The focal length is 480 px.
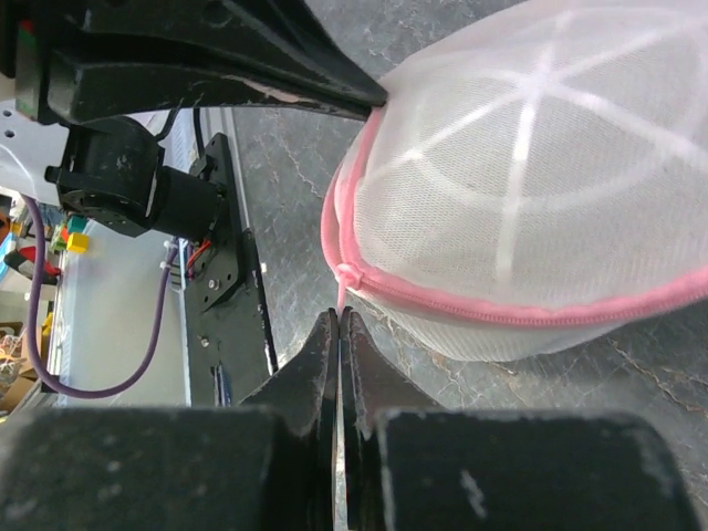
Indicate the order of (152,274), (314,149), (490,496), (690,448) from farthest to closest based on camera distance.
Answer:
(152,274) > (314,149) > (690,448) > (490,496)

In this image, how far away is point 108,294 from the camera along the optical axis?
67.0 cm

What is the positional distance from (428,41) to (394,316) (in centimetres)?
25.6

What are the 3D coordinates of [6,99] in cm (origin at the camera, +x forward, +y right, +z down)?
(14.9, -11.1, -5.3)

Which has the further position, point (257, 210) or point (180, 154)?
point (180, 154)

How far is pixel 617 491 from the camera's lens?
0.031 metres

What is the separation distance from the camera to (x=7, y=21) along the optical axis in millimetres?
134

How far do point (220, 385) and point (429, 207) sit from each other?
0.315 meters

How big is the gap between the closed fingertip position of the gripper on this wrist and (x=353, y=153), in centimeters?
6.5

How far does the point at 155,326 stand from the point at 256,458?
1.704ft

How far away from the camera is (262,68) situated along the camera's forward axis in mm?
173

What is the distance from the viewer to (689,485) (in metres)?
0.177

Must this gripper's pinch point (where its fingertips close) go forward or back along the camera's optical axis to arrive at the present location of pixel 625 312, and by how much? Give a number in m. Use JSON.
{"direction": "back", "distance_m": 0.025}

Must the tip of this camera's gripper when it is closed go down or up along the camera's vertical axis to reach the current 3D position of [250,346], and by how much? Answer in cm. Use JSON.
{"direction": "down", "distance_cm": 5.0}

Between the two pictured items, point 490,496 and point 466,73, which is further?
point 466,73

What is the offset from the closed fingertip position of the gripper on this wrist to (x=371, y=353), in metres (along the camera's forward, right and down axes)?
(-0.043, 0.008, 0.002)

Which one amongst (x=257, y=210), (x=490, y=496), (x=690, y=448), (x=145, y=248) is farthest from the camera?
(x=145, y=248)

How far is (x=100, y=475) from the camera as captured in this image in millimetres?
31

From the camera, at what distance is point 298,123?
43.0cm

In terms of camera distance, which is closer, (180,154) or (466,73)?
(466,73)

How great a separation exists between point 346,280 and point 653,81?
10.2 cm

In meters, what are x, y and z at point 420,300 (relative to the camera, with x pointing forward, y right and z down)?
(0.141, 0.020, 0.010)

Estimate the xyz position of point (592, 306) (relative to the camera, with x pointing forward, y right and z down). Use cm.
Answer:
(12.6, 6.3, 1.1)

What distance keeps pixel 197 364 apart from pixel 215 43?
0.342 meters

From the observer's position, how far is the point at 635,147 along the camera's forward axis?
0.417 ft

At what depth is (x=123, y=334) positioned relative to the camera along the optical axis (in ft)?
1.960

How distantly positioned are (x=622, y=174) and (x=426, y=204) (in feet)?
0.175
